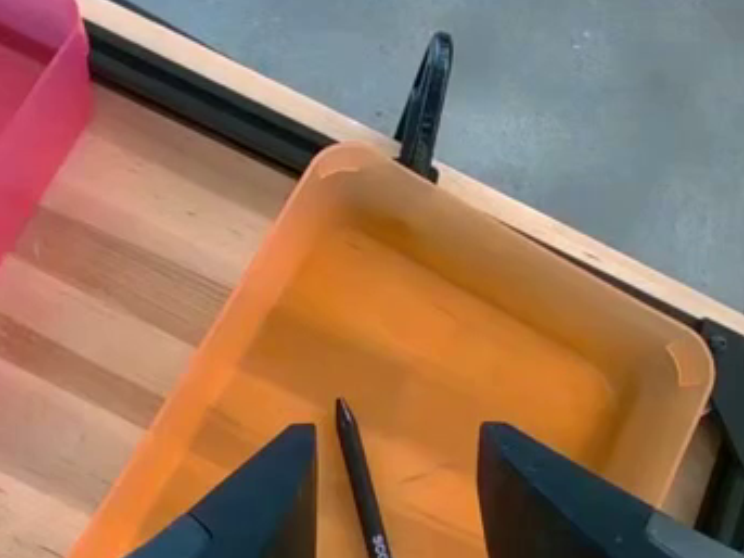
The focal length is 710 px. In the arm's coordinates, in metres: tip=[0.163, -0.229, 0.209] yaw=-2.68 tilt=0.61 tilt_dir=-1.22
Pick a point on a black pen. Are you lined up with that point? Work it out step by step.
Black pen: at (372, 537)
Going straight down, the gripper lands at: (325, 492)
Error right in the image ≈ 0.020 m
Error up in the image ≈ -0.020 m
Image right, in the arm's axes = (cos(yaw), sin(yaw)) = (cos(-2.68), sin(-2.68)) = (-0.895, -0.445)
Image up, in the arm's axes = (-sin(yaw), cos(yaw)) = (0.445, -0.895)
Move = error right · image right + error up · image up = 0.020 · (-0.895, -0.445) + (-0.020) · (0.445, -0.895) = (-0.027, 0.009) m
Target = tip + move = (0.163, -0.229) + (-0.027, 0.009) = (0.136, -0.220) m
Distance to move = √((-0.027)² + 0.009²) = 0.028 m
Lined up (within 0.02 m)? 0.028 ≥ 0.02, so no
